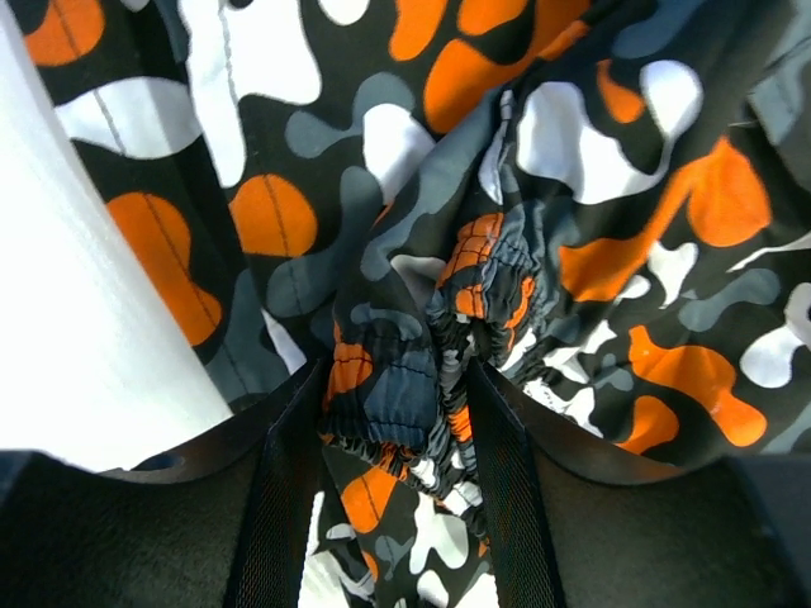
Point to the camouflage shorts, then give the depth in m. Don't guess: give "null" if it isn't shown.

(608, 228), 0.140 m

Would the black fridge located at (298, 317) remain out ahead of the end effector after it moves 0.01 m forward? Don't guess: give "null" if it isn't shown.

null

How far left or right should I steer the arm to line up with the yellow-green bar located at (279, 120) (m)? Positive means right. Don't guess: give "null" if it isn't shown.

null

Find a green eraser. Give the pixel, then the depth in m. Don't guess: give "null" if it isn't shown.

null

